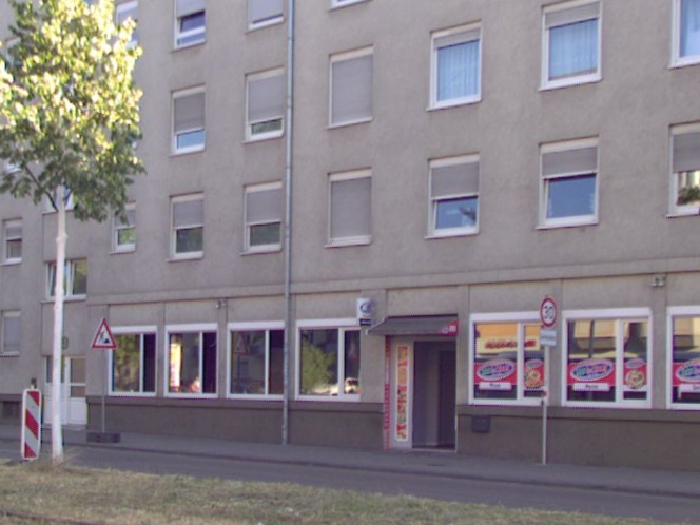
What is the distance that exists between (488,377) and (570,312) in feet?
7.15

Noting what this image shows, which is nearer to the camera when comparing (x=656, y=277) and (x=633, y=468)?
(x=633, y=468)

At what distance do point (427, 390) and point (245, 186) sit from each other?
658 centimetres

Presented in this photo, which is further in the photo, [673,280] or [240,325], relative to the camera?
[240,325]

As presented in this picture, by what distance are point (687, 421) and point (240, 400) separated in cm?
1041

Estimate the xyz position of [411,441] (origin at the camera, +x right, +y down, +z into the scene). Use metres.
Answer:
(1.32, 3.82, 23.14)

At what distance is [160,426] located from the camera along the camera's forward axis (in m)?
27.0

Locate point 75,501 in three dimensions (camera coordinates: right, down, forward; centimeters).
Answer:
(-298, 252, 1105)

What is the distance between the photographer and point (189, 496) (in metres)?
11.4

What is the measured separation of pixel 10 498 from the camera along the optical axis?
1131cm

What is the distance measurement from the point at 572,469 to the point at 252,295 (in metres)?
9.68

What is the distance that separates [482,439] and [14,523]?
14.0 meters

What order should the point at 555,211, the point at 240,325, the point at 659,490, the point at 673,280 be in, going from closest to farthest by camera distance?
1. the point at 659,490
2. the point at 673,280
3. the point at 555,211
4. the point at 240,325

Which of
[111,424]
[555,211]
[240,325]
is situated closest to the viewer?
[555,211]

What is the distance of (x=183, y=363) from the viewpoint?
102ft

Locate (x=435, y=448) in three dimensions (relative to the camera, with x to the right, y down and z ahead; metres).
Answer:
(1.80, 3.86, 22.59)

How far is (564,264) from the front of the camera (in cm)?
2139

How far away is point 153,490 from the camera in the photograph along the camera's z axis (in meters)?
11.7

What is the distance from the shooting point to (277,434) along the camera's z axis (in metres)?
24.9

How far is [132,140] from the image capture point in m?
14.2

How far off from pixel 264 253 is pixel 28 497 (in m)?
14.5

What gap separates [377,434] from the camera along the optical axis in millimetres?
23436

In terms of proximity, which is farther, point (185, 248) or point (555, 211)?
point (185, 248)
